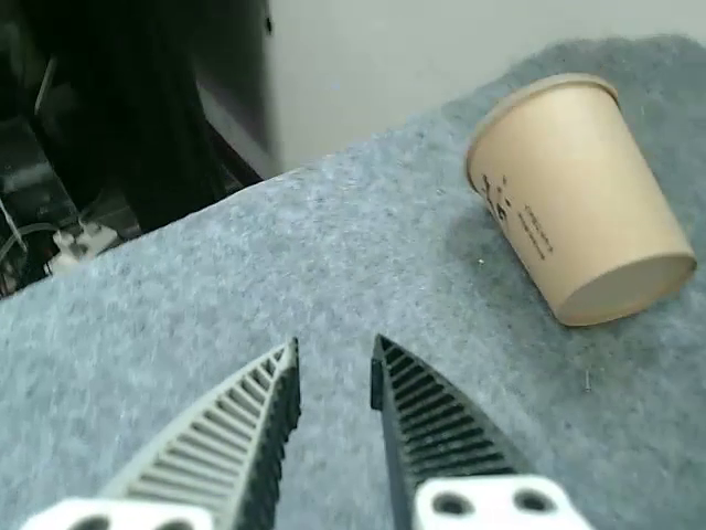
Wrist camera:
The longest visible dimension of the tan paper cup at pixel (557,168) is 3.7 in.
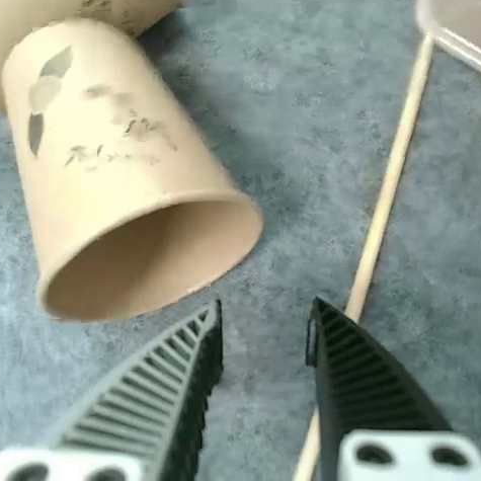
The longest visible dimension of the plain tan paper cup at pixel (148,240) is 3.6 in.
